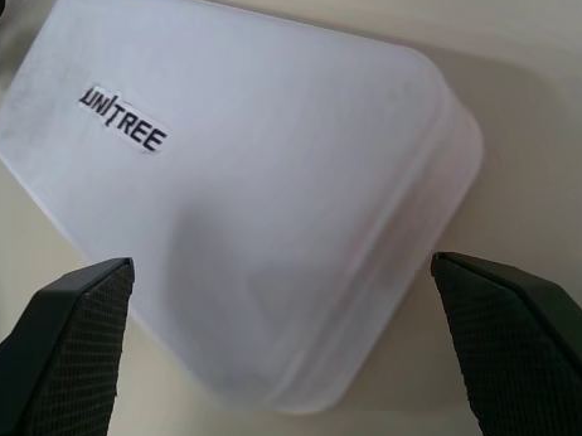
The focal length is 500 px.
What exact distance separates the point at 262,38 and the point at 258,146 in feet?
0.104

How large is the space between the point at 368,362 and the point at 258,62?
75 millimetres

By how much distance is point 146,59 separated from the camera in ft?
0.493

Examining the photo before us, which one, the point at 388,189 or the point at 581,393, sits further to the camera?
the point at 388,189

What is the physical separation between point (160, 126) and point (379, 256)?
74 mm

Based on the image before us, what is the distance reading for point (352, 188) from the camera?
0.319ft

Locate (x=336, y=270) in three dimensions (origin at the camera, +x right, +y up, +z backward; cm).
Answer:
(0.8, -1.0, -9.4)

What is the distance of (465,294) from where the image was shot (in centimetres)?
8.8

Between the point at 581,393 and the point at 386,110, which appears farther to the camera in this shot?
the point at 386,110

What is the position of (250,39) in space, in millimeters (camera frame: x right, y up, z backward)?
(-11, 46, -128)

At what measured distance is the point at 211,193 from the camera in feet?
0.381

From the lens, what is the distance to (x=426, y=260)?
0.111 meters

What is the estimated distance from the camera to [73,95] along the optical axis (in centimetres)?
16.8

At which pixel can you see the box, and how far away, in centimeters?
(253, 178), 11.1 centimeters

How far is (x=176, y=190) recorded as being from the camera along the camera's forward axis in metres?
0.123

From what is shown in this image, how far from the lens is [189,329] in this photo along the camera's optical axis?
0.108m

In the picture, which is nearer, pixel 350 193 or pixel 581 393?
pixel 581 393

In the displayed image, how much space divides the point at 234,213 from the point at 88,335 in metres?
0.046
